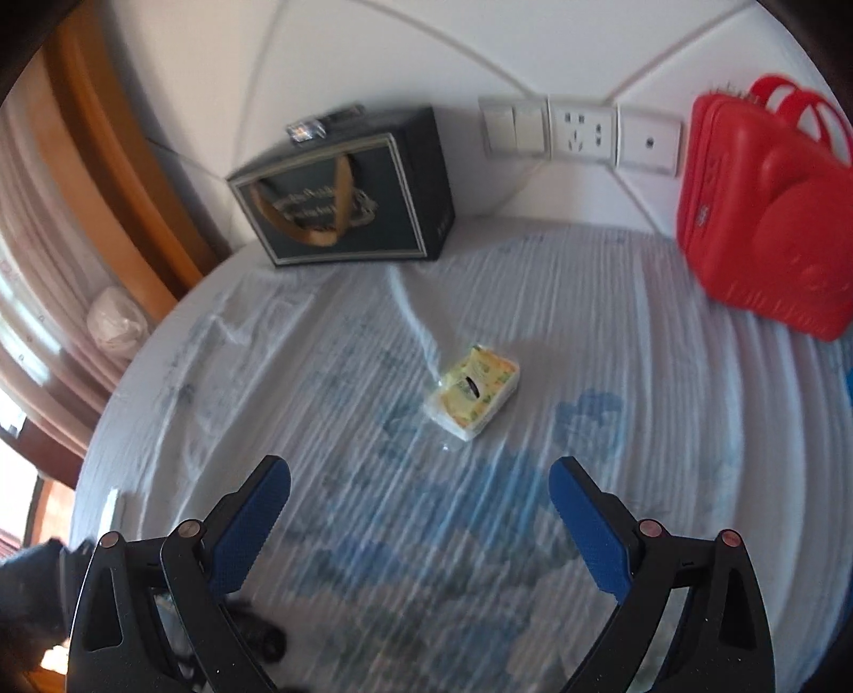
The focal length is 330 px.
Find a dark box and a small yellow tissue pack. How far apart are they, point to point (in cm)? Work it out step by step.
Dark box: pixel (401, 217), depth ~ 34.3 cm
Small yellow tissue pack: pixel (475, 388), depth ~ 25.2 cm
Difference in the image plane ~ 19.3 cm
Depth difference = 34.3 - 25.2 = 9.1 cm
Straight-line distance = sqrt(difference in the image plane**2 + depth difference**2) = sqrt(19.3**2 + 9.1**2) = 21.3 cm
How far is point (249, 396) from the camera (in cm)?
32.5
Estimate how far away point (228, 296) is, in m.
0.47
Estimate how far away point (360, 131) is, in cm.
27.0
